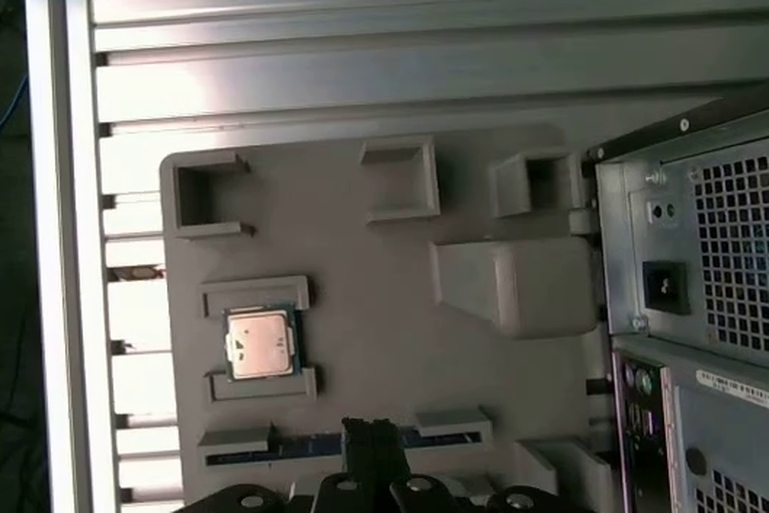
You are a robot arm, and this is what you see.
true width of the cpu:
34 mm
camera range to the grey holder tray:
306 mm
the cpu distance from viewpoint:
292 mm
